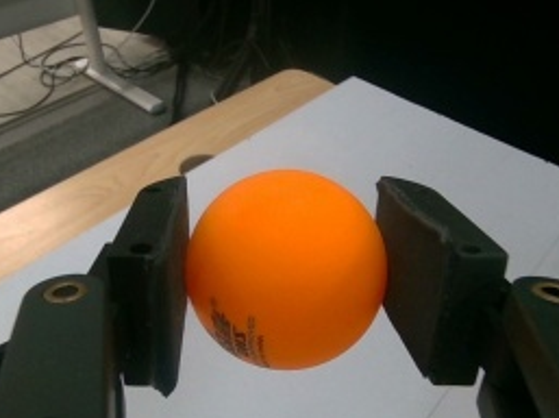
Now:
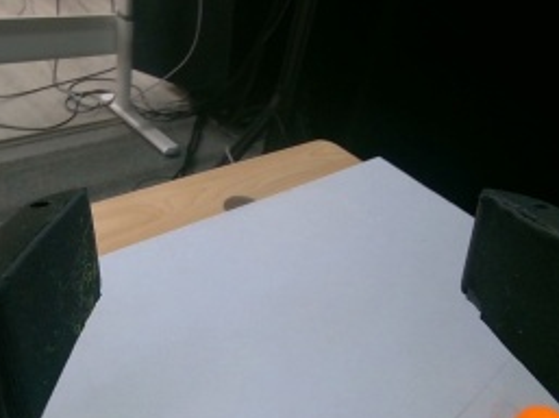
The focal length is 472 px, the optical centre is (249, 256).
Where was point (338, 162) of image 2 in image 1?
[308, 91]
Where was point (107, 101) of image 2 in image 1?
[82, 67]
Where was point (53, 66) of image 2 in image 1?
[18, 42]
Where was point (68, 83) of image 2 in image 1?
[40, 57]
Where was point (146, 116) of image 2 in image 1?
[125, 75]
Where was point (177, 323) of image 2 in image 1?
hidden
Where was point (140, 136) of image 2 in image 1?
[122, 98]
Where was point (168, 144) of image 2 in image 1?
[152, 101]
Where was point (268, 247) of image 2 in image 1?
hidden
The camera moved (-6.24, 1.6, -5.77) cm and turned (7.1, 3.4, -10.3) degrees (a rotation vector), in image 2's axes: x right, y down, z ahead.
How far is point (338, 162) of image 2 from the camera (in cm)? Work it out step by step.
Match in image 1: (308, 91)
Lens distortion: small
Corrected for the turn = (308, 91) rotated by (-7.1, -3.4, 10.3) degrees = (301, 165)
Parallax in x = 301 - 338 = -37 px
Pixels from centre = 301 - 249 = 52 px
Depth = (focal length * move right - pixels from centre * move ahead) / parallax = (472 * (-6.24) - 52 * (-5.77)) / (-37) = (-2945.28 - (-300.04)) / (-37) = -2645.24 / (-37) = 71.5 cm
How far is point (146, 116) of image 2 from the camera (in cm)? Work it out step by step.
Match in image 1: (125, 75)
Lens distortion: small
Corrected for the turn = (125, 75) rotated by (-7.1, -3.4, 10.3) degrees = (129, 116)
Parallax in x = 129 - 146 = -17 px
Pixels from centre = 129 - 249 = -120 px
Depth = (focal length * move right - pixels from centre * move ahead) / parallax = (472 * (-6.24) - (-120) * (-5.77)) / (-17) = (-2945.28 - 692.4) / (-17) = -3637.68 / (-17) = 214.0 cm
